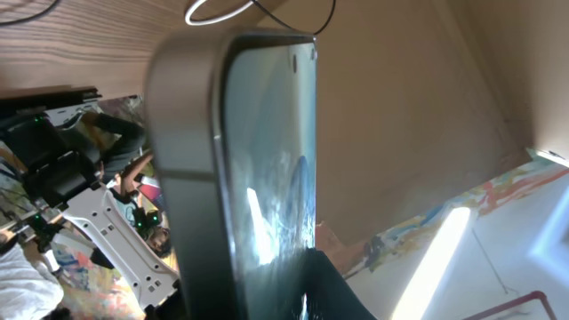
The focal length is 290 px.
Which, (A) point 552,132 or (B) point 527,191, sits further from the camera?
(B) point 527,191

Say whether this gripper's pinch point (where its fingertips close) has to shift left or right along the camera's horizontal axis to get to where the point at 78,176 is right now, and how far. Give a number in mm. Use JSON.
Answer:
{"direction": "left", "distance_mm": 306}

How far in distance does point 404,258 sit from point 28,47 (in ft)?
9.475

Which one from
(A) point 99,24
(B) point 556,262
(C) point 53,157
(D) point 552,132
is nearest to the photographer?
(A) point 99,24

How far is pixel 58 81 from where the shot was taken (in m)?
0.431

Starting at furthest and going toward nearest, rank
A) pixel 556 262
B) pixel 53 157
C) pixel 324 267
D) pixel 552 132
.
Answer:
pixel 556 262 → pixel 552 132 → pixel 53 157 → pixel 324 267

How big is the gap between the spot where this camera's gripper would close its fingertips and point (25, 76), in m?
0.458

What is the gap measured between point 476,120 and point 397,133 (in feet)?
0.715

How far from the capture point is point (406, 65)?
0.789 meters

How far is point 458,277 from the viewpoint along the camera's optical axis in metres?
2.426

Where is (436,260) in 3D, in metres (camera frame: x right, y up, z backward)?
(1.243, -0.816, -2.336)

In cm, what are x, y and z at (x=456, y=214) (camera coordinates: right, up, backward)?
(148.7, -46.4, -247.8)

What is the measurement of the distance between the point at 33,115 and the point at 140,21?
212mm

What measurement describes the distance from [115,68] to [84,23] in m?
0.177

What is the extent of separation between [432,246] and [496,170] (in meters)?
1.885

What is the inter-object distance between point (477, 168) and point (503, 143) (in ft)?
0.319

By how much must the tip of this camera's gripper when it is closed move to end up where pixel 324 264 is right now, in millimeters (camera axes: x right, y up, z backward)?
(12, 4, 12)

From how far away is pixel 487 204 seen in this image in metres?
2.491

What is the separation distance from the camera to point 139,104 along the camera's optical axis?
7.571 ft

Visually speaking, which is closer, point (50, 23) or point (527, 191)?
point (50, 23)

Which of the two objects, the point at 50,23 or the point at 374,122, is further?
the point at 374,122

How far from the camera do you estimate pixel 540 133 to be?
0.741 m

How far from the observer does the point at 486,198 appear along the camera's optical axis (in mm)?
2495

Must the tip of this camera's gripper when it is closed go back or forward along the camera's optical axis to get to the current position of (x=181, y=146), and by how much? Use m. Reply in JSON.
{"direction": "back", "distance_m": 0.051}

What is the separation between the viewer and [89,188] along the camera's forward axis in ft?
1.412

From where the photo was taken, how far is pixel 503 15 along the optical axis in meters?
0.604

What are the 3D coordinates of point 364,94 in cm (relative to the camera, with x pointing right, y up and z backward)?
(22.9, 19.2, -83.2)
